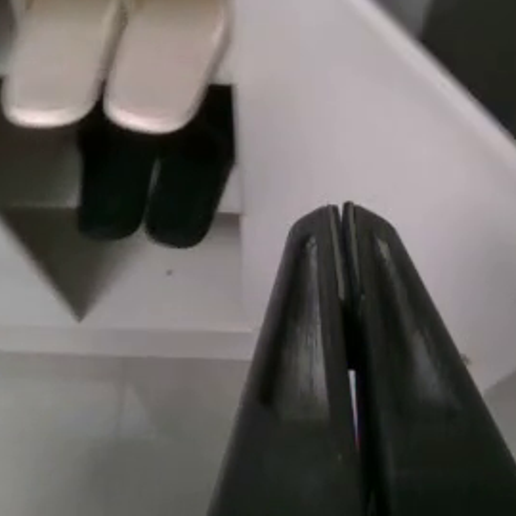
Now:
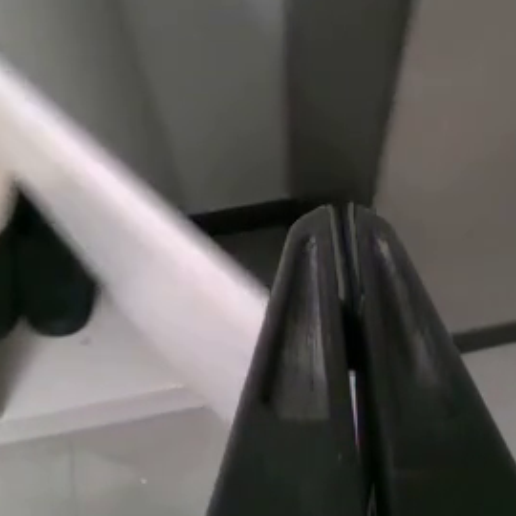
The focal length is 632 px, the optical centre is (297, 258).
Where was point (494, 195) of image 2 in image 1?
out of view
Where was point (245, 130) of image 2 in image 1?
hidden
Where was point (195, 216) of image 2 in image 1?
hidden
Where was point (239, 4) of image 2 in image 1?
out of view
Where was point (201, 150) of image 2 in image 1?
hidden
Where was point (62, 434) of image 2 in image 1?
[121, 358]
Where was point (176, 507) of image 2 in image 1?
[212, 447]
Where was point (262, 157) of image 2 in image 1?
hidden
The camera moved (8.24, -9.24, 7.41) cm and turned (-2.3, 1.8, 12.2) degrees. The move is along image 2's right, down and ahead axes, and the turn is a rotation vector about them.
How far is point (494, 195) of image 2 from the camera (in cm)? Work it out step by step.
Same point in image 1: out of view, so can't triangulate
Depth: about 54.8 cm
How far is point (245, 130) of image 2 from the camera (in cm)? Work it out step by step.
Same point in image 1: hidden, so can't triangulate
Depth: about 91.9 cm
